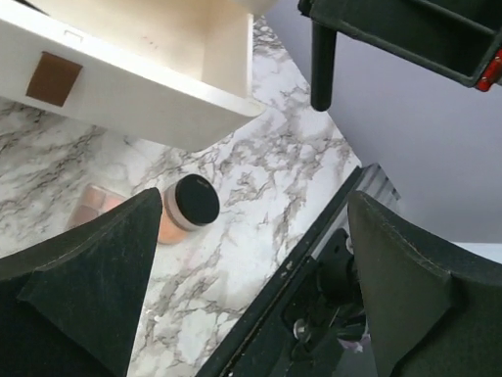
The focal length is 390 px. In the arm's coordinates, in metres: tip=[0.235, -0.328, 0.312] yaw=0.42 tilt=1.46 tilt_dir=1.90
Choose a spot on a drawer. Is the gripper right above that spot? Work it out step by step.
Drawer: pixel (160, 46)
Where the gripper would land: (53, 303)
Error right in the image ~ -0.007 m, ignoring height (the point only appears right of the landing spot because of the viewpoint)
Error up in the image ~ 0.182 m
Image right, in the arm's axes = (cos(yaw), sin(yaw)) = (cos(0.42), sin(0.42)) = (0.913, 0.408)
Image up, in the arm's axes = (-sin(yaw), cos(yaw)) = (-0.408, 0.913)
Move = error right * image right + error up * image up = -0.007 * (0.913, 0.408) + 0.182 * (-0.408, 0.913) = (-0.081, 0.163) m
Goal = tip + move = (0.235, -0.328) + (-0.081, 0.163) = (0.154, -0.165) m
Length of the move = sqrt((-0.081)**2 + 0.163**2) = 0.182 m
Lined up (within 0.02 m)? 0.182 >= 0.02, so no
